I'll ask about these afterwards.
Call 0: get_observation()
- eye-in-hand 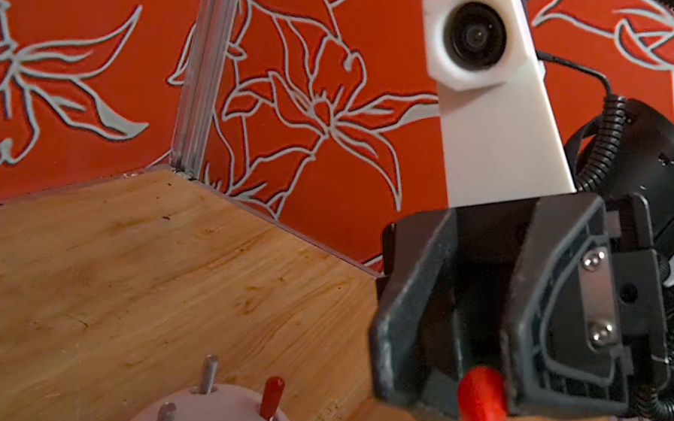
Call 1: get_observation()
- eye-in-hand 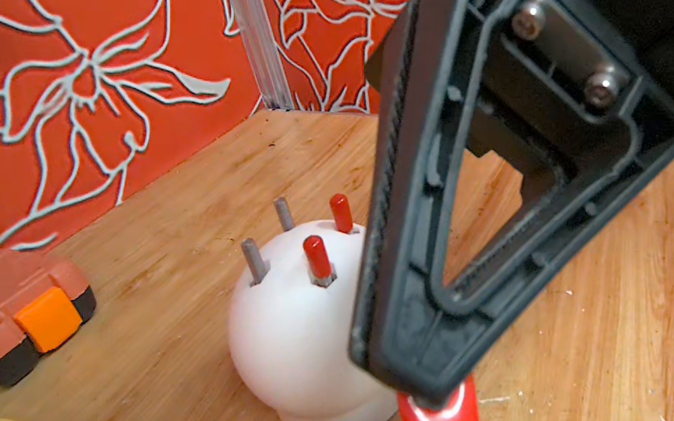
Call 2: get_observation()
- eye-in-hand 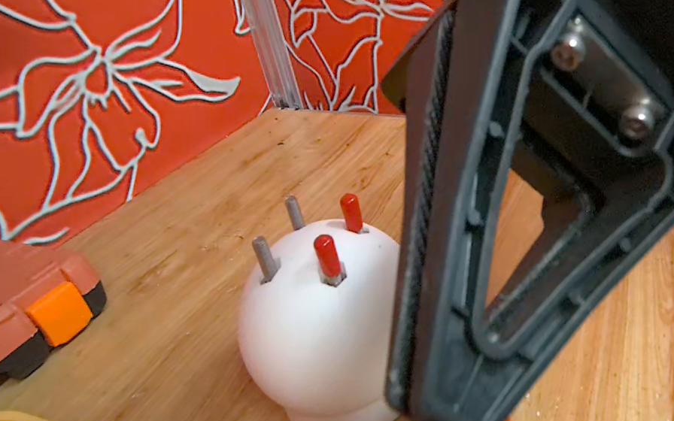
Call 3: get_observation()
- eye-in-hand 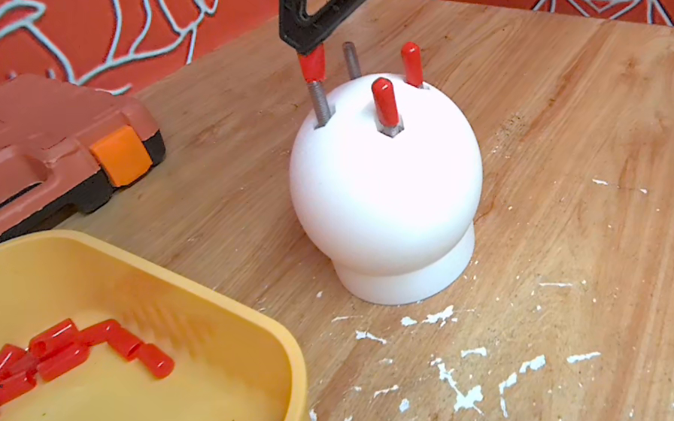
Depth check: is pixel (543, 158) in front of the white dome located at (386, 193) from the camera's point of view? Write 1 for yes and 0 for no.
0
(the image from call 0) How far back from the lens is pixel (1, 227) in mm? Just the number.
652
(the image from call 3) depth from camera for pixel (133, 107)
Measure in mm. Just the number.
496
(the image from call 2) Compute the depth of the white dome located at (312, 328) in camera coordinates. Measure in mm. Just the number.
299
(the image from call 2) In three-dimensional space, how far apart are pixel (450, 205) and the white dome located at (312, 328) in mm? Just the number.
221
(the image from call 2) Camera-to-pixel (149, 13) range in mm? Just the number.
786
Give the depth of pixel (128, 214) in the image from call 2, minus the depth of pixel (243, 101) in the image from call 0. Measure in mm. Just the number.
-190
